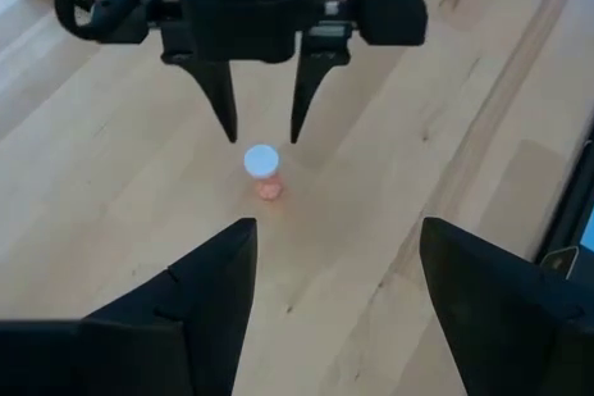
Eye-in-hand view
Which side would I find the pink bottle at (264,174) on relative to my fingers, left or right?
A) right B) left
=> B)
In the direction the gripper is pointing, how far off is the pink bottle at (264,174)?
A) 12.6 inches B) 8.0 inches
=> B)
